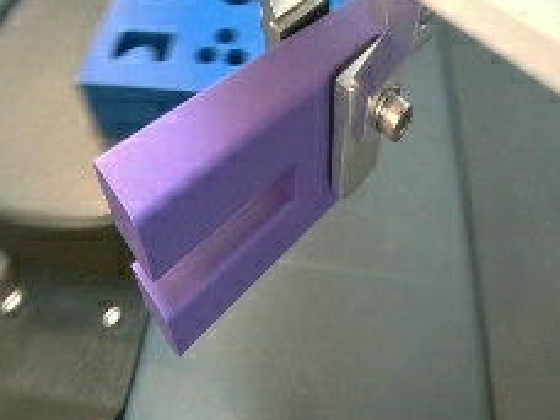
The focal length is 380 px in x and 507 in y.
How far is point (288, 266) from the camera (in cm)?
30.9
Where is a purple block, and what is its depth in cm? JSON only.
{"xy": [207, 197], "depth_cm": 9.5}
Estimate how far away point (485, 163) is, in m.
0.335
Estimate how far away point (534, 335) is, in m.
0.253
